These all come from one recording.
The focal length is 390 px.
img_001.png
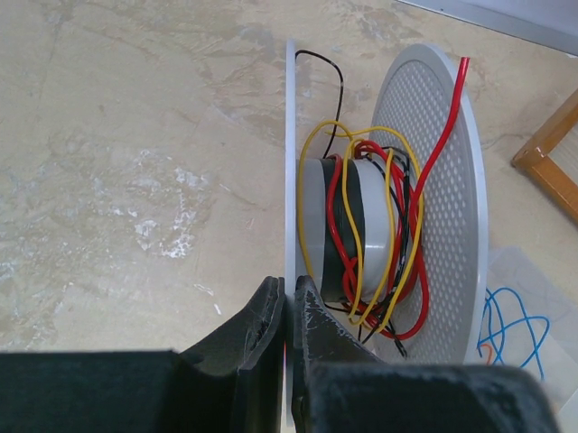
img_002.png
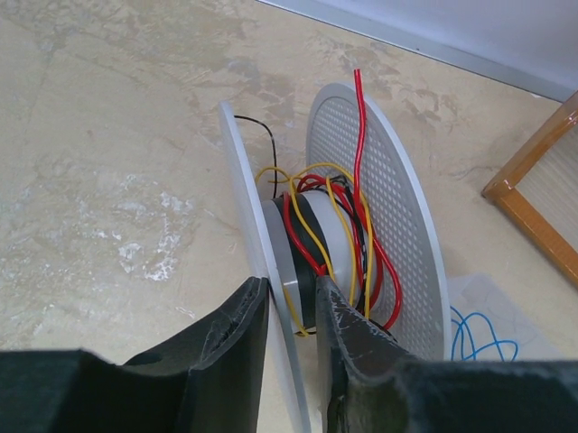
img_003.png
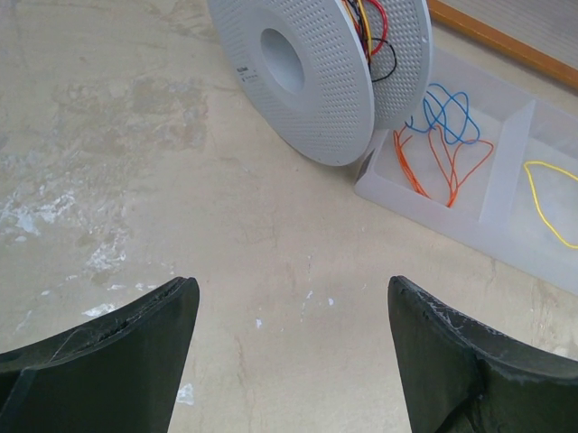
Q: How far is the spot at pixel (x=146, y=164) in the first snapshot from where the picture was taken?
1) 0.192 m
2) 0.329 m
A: 2) 0.329 m
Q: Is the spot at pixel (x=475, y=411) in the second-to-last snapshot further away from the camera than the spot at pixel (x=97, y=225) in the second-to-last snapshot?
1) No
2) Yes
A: 1) No
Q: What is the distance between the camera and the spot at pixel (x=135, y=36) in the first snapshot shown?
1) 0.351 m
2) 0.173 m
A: 1) 0.351 m
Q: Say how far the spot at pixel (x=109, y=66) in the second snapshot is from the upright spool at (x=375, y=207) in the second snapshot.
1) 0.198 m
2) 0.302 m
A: 2) 0.302 m
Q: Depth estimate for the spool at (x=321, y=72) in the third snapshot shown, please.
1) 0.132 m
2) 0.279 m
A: 2) 0.279 m
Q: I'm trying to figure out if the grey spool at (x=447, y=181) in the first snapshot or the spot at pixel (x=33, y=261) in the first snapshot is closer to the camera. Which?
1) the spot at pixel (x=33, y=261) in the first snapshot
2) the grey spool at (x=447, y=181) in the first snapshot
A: 2) the grey spool at (x=447, y=181) in the first snapshot
